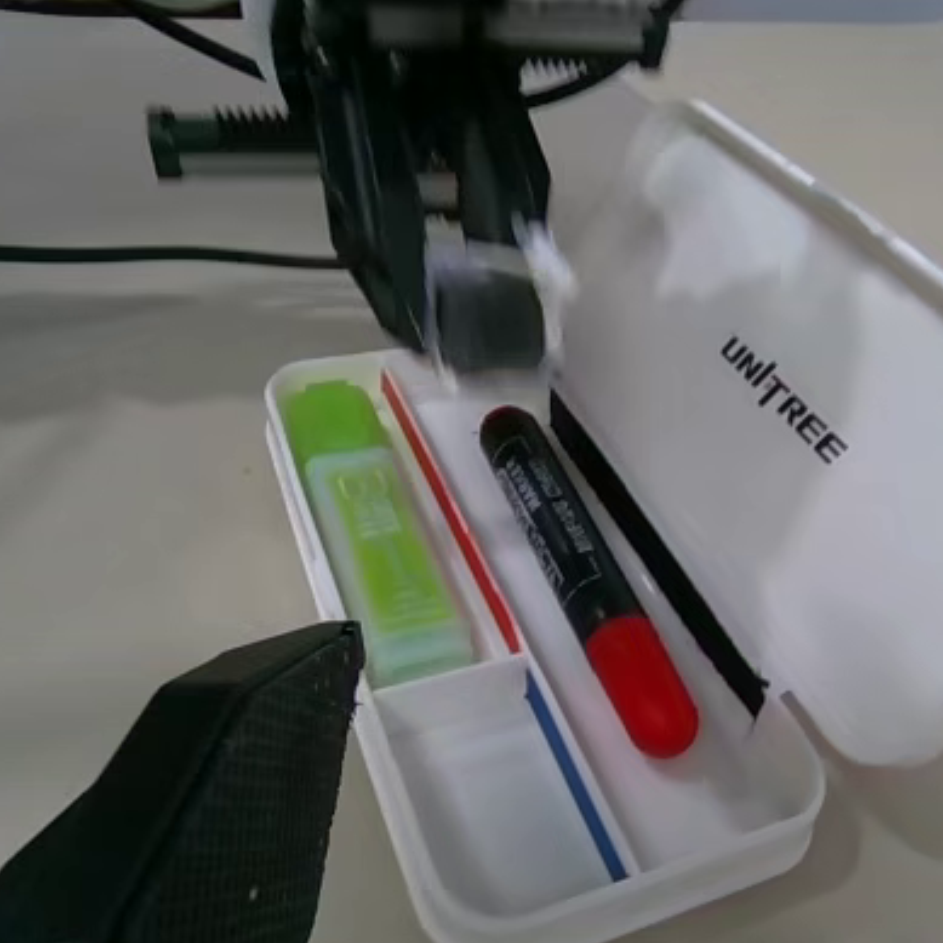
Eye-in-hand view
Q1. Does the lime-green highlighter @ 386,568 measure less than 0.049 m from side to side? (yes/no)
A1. yes

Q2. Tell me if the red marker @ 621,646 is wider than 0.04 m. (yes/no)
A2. no

